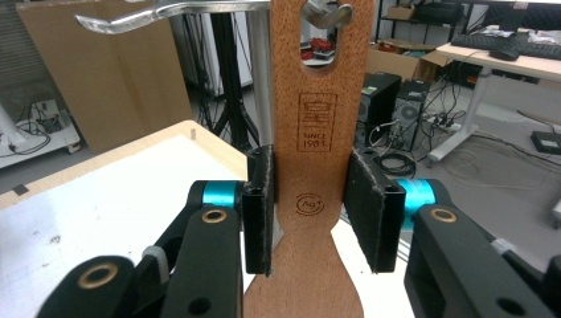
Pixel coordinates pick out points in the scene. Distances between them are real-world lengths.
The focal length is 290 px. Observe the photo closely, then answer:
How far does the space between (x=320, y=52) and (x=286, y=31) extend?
310.7cm

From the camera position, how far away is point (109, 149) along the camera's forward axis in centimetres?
203.3

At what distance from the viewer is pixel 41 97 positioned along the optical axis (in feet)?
7.445

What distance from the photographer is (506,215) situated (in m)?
1.337

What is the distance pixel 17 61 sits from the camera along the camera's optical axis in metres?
2.111

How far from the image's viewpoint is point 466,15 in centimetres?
257.2

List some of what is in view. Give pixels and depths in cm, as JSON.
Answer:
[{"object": "wooden spatula", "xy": [316, 139], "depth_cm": 8.9}]

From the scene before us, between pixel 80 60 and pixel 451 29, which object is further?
pixel 451 29

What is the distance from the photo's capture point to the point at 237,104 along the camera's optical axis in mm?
1684

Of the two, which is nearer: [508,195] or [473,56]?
[473,56]

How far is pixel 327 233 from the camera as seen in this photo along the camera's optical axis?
10.4cm

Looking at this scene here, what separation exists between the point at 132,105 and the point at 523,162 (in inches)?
97.47

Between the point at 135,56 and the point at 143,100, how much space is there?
295mm

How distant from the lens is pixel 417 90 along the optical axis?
5.523ft

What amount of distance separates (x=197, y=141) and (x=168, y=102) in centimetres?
150.3

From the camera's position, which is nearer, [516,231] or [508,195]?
[516,231]

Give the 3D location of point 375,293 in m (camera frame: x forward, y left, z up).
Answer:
(0.405, -0.134, -0.191)

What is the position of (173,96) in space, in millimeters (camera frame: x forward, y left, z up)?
(2134, 790, 463)
